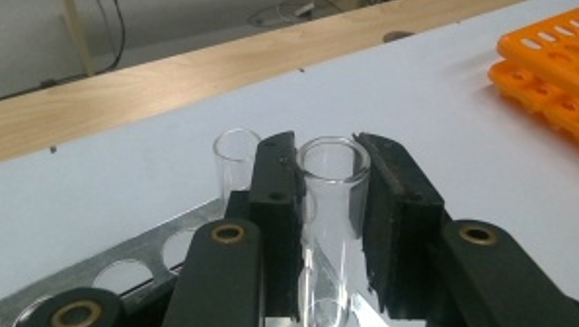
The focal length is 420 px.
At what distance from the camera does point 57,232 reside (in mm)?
228

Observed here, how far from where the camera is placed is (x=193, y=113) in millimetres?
310

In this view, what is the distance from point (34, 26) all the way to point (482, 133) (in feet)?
6.392

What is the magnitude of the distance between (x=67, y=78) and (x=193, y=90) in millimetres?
1334

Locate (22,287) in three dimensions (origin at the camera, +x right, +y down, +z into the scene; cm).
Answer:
(-13.1, 6.1, 20.4)

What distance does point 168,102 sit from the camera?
1.144 ft

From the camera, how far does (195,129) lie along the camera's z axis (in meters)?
0.297

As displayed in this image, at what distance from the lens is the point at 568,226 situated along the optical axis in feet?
0.846

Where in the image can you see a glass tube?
(332, 222)

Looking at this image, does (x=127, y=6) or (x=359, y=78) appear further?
(x=127, y=6)

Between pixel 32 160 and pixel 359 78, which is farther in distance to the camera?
pixel 359 78

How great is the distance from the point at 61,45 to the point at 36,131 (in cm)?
156.8

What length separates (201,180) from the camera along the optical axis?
26.3 centimetres

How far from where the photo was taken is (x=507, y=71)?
1.113ft

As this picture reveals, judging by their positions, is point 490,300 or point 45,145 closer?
point 490,300

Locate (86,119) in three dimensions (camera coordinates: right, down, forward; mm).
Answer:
(-158, -34, 326)

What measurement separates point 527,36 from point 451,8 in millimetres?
203

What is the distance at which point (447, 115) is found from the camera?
1.080ft
